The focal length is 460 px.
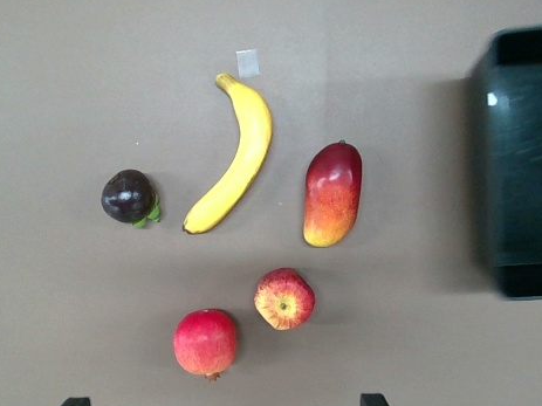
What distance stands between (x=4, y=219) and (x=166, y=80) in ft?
0.890

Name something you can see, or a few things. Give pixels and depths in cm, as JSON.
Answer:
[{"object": "small tape scrap", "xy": [248, 62], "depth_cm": 53.7}, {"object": "banana", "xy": [252, 145], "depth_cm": 51.4}]

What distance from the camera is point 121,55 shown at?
53.7 cm

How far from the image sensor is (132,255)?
564 millimetres

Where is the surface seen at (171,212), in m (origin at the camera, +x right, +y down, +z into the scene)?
(-0.123, 0.012, 0.558)

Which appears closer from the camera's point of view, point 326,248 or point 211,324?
point 211,324

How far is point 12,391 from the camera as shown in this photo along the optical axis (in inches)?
23.10

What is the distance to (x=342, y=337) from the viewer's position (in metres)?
0.572

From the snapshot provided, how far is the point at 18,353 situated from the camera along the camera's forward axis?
0.581 m

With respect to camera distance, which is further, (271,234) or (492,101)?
(271,234)

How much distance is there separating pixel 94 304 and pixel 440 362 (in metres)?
0.453

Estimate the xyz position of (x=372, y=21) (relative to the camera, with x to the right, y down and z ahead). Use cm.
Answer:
(11.5, -20.5, 53.1)

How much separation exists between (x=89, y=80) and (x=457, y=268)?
50.0cm

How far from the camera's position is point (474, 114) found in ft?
1.772

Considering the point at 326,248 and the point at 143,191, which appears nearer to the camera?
the point at 143,191

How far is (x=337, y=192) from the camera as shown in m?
0.496

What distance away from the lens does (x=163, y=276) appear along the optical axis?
0.567m

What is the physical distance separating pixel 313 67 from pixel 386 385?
0.409m
